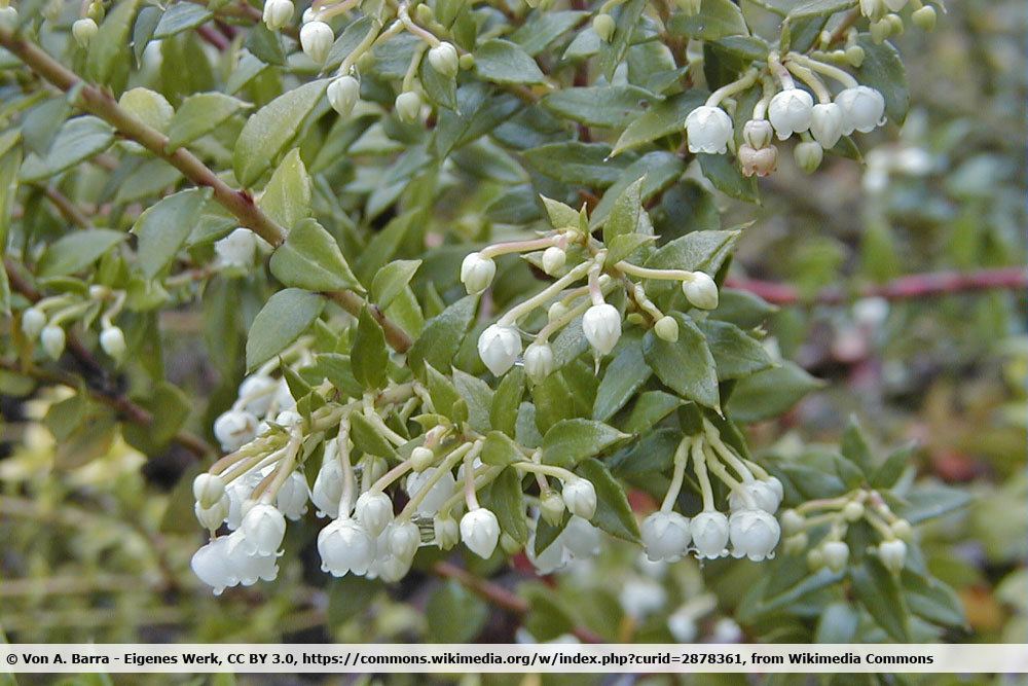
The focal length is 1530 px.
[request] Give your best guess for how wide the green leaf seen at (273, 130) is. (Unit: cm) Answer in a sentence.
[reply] Edge to edge, the green leaf seen at (273, 130) spans 0.6 cm.
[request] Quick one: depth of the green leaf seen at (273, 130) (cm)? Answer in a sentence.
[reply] The camera is separated from the green leaf seen at (273, 130) by 21.5 cm.
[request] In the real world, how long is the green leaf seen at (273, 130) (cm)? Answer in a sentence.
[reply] Lengthwise, the green leaf seen at (273, 130) comes in at around 1.8 cm.
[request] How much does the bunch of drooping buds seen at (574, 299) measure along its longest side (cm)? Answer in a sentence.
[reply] From one end to the other, the bunch of drooping buds seen at (574, 299) is roughly 3.1 cm.
